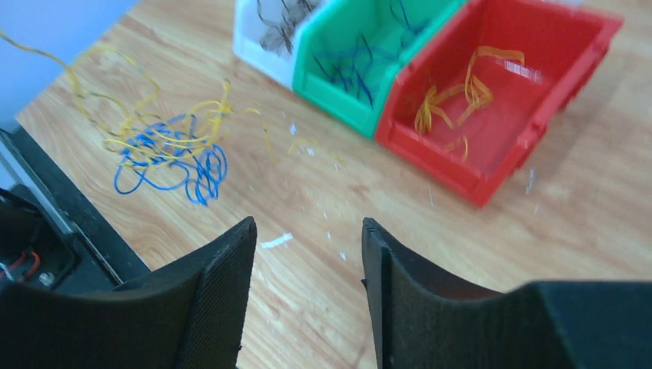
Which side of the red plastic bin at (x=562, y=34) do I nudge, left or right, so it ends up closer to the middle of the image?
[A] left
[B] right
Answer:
B
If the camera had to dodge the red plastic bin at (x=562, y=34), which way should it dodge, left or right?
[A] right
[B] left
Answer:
B
